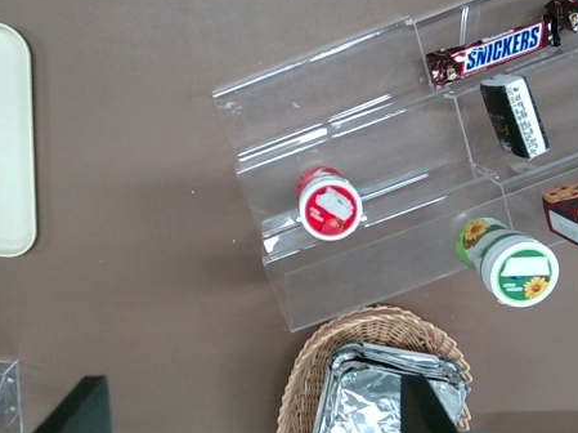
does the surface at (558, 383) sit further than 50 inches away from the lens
No
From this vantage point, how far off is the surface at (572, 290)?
Roughly 24.3 inches from the viewpoint.
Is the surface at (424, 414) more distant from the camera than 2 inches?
Yes
